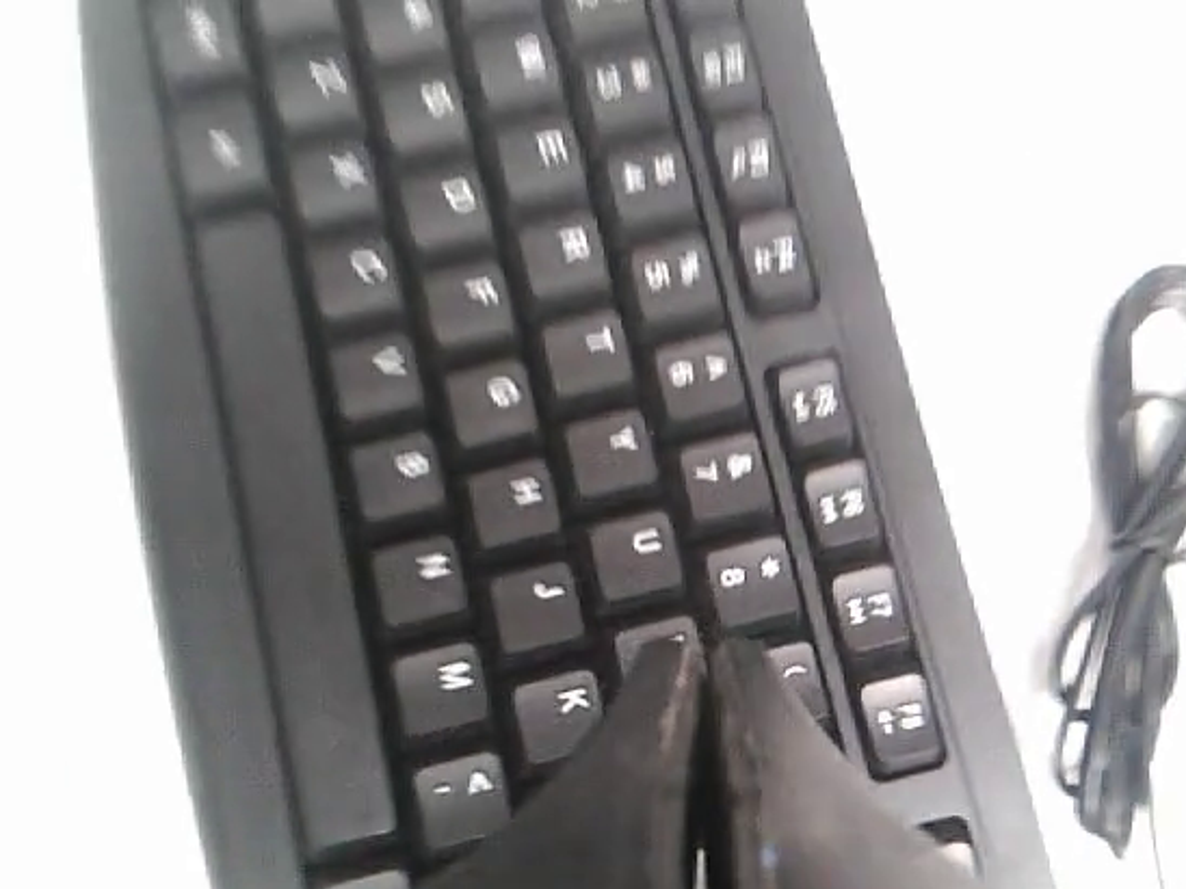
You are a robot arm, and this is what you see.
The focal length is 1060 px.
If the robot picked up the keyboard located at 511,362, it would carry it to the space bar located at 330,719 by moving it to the left in the frame.
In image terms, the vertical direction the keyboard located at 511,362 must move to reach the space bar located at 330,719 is down.
